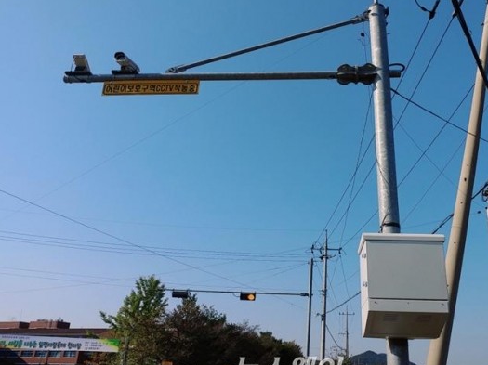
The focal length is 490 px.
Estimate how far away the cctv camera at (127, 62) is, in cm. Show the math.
Edges: (112, 71), (140, 71)
Actual span ≈ 35.0 cm
Apparent span = 140 - 112 = 28 px
Distance from the camera = focal length · actual span / apparent span = 490 · 35.0 / 28 = 612.5 cm
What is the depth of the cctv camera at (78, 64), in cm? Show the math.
Edges: (64, 72), (92, 72)
Actual span ≈ 34.5 cm
Apparent span = 92 - 64 = 28 px
Distance from the camera = focal length · actual span / apparent span = 490 · 34.5 / 28 = 603.8 cm
